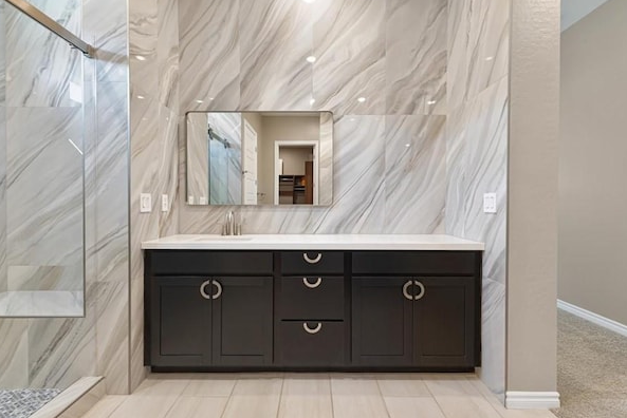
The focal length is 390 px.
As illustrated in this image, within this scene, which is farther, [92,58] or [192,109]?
[192,109]

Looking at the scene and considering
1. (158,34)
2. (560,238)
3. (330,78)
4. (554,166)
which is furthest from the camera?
(560,238)

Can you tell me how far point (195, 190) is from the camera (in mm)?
3102

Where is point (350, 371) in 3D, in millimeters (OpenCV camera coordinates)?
(246, 1083, 2604)

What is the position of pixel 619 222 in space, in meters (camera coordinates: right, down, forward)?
(2.73, 0.12, 3.53)

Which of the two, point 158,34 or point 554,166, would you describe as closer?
point 554,166

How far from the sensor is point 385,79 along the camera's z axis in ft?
10.2

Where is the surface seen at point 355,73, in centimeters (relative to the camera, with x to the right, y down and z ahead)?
(33, -107, 311)

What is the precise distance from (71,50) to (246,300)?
183 cm

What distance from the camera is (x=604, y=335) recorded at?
3.41m

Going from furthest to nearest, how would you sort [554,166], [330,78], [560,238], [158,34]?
1. [560,238]
2. [330,78]
3. [158,34]
4. [554,166]

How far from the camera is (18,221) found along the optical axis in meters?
2.42

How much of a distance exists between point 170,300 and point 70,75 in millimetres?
1507

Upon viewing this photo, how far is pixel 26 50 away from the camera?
7.92ft

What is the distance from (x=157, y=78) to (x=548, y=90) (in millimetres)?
2376

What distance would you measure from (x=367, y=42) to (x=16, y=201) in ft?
8.81

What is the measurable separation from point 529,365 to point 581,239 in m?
2.45

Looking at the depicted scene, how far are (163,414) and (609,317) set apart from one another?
12.6ft

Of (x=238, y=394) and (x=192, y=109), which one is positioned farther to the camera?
(x=192, y=109)

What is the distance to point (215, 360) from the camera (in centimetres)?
248

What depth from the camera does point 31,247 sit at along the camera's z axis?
96.2 inches

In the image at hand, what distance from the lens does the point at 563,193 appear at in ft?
14.1

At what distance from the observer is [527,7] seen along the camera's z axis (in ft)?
7.08
